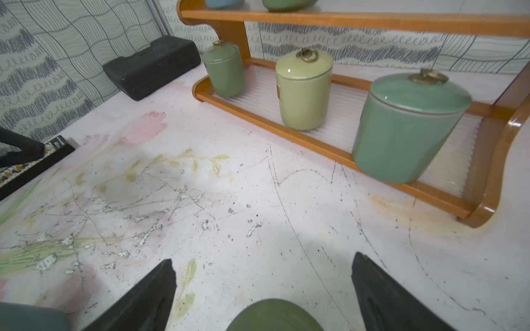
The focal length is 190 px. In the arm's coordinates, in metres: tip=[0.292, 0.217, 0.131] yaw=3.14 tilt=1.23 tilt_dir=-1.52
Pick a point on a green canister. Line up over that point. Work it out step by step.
Green canister: pixel (275, 315)
Spot straight below the gripper: (281, 306)
Offset right in the image ≈ 0.002 m
Offset up in the image ≈ -0.014 m
Image right, in the arm's axes = (cos(yaw), sin(yaw)) = (cos(3.14), sin(3.14)) = (-1.000, 0.002)
Image up, in the arm's axes = (-sin(yaw), cos(yaw)) = (-0.002, -1.000)
Move = offset right · image right + offset up · image up = 0.002 · (-1.000, 0.002) + (-0.014) · (-0.002, -1.000) = (-0.002, 0.014) m
Goal = tip + move = (0.292, 0.217) + (-0.002, 0.014) = (0.290, 0.231) m
Length of the move = √((-0.002)² + 0.014²) = 0.014 m
Lined up to begin with (within 0.02 m)? 0.014 < 0.02, so yes
